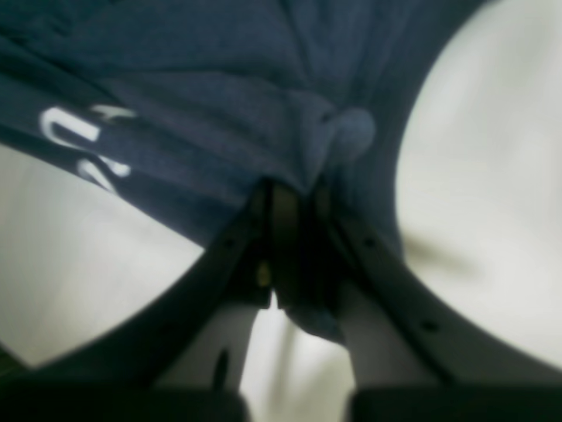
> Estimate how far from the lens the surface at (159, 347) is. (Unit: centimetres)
5.5cm.
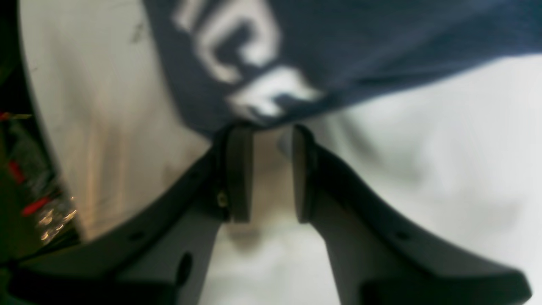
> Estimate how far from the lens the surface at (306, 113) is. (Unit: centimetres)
13.1cm.
